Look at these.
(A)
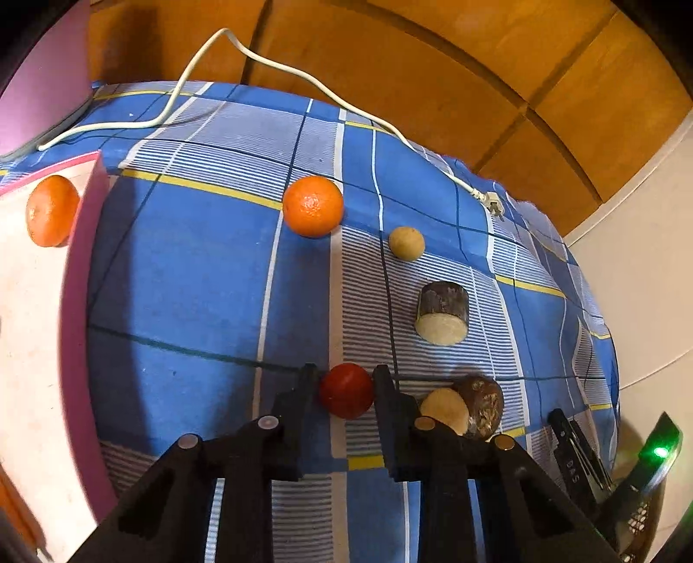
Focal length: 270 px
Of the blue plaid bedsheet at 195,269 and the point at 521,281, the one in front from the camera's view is the blue plaid bedsheet at 195,269.
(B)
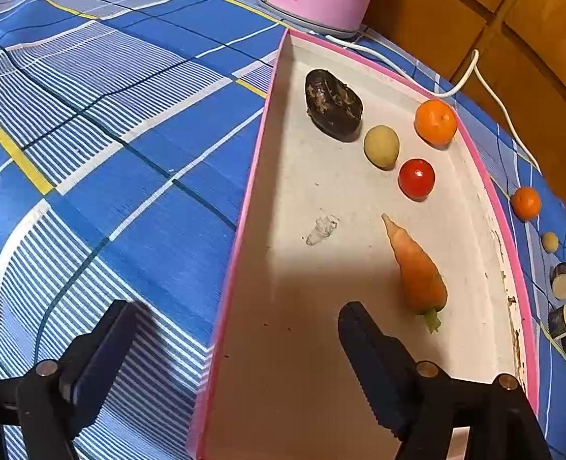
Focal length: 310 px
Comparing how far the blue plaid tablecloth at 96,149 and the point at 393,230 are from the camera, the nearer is the blue plaid tablecloth at 96,149.
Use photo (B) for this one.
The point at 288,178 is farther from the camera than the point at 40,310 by 6.8 centimetres.
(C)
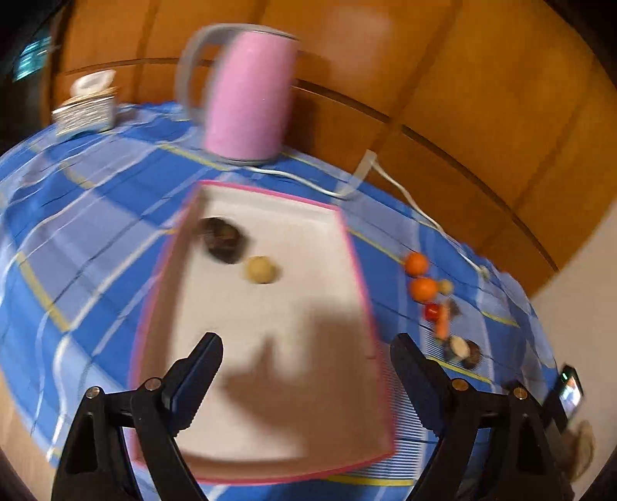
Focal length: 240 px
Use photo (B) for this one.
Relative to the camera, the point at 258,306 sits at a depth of 12.4 centimetres.
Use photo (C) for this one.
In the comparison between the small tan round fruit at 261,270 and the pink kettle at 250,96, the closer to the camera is the small tan round fruit.
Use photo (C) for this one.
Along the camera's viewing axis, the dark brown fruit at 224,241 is 21.6 centimetres out.
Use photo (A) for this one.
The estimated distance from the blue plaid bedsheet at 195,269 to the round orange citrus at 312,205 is 7.4 centimetres.
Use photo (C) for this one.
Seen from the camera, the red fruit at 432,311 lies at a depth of 28.8 centimetres.
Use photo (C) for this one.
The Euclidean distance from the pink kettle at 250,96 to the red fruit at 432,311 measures 40.4 centimetres.
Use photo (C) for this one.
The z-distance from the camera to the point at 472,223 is 49.8 centimetres.
